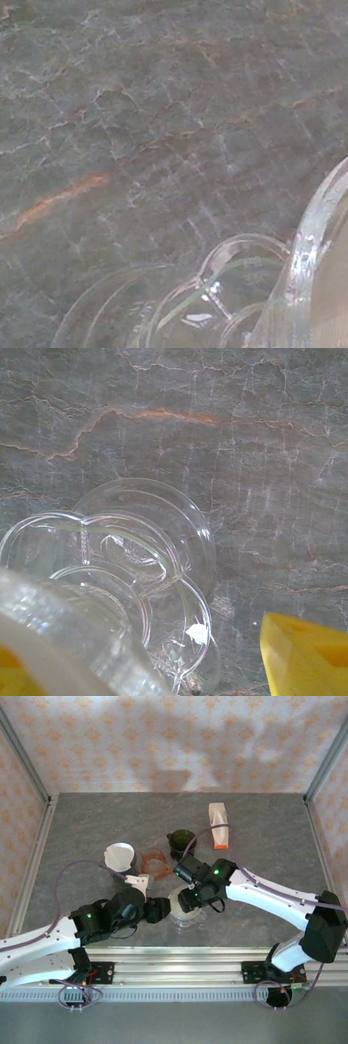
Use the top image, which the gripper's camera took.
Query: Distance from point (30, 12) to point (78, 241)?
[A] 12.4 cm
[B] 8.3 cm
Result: [A]
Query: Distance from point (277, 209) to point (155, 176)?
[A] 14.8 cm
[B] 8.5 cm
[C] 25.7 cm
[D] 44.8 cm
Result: [B]
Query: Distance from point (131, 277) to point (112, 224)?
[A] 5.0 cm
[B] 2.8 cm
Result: [B]
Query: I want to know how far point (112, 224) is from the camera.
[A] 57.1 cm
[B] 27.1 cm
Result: [B]
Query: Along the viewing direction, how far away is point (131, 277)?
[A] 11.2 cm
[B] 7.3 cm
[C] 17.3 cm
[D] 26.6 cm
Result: [D]
